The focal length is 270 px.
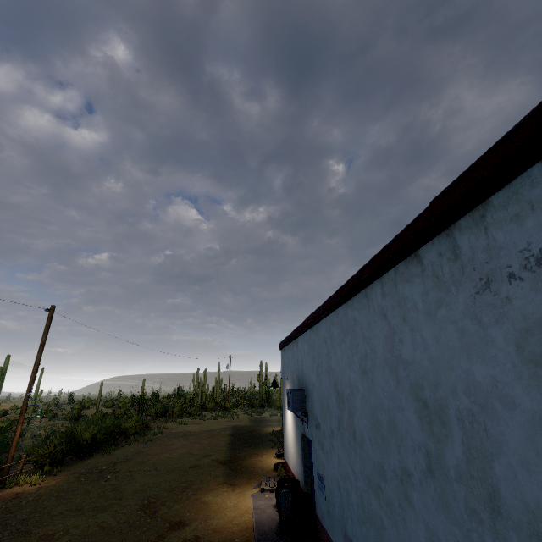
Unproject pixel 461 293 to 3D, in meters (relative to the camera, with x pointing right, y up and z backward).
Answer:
(1.56, -0.18, -2.22)

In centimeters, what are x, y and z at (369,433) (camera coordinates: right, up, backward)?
(135, -222, -371)

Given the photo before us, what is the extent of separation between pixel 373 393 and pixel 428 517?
1.29 meters

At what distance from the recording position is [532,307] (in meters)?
1.67

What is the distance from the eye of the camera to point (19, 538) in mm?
6980

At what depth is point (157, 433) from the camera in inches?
861

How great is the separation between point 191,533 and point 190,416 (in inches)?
1221

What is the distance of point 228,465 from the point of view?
12328mm

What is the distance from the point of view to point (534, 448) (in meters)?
1.64

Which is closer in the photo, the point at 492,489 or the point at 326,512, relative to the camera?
the point at 492,489

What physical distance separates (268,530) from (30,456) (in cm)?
1317

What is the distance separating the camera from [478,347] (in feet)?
6.70

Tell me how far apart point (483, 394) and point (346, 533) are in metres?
4.15

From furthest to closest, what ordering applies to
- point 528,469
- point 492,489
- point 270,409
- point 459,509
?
1. point 270,409
2. point 459,509
3. point 492,489
4. point 528,469

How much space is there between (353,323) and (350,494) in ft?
8.94

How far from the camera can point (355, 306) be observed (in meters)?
4.27

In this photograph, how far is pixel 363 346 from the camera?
3.95 meters

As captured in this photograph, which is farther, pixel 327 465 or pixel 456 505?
pixel 327 465

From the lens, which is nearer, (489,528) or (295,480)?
(489,528)

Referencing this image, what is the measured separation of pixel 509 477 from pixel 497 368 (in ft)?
2.26

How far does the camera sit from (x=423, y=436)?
2.62 meters

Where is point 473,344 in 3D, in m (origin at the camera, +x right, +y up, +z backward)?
(1.56, -0.56, -2.09)

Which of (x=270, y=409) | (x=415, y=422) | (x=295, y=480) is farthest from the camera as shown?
(x=270, y=409)
